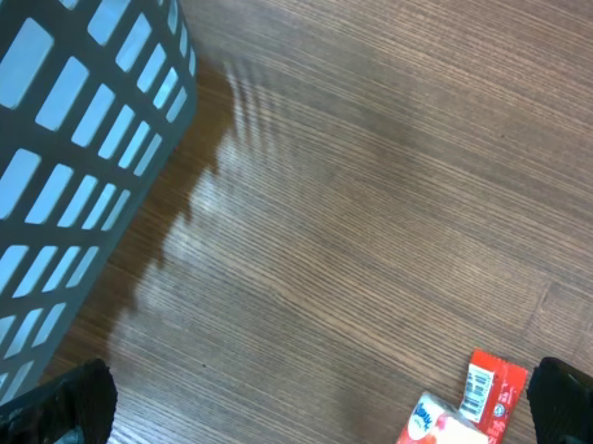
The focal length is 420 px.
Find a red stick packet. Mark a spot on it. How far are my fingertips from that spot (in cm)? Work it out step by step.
Where the fingertips would meet: pixel (320, 383), depth ≈ 9.5 cm
Red stick packet: pixel (497, 377), depth ≈ 27.1 cm
Ahead = object depth - fingertip depth = 27.1 - 9.5 = 17.6 cm
Right of the fingertips ≈ 11.3 cm
Down from the fingertips ≈ 5.9 cm
Distance = √(ahead² + right² + down²) = √(17.6² + 11.3² + 5.9²) = 21.7 cm
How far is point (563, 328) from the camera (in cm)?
27.9
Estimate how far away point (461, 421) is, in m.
0.228
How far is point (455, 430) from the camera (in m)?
0.222
